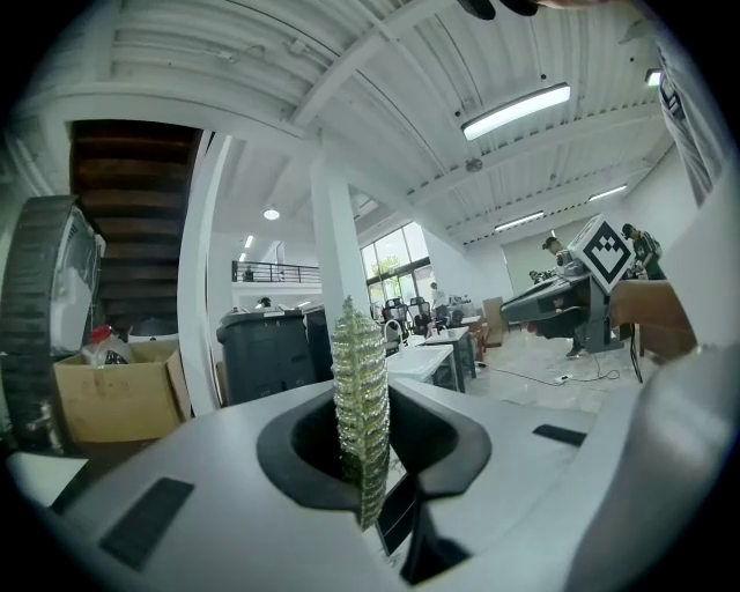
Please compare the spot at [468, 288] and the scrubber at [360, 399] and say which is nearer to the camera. scrubber at [360, 399]
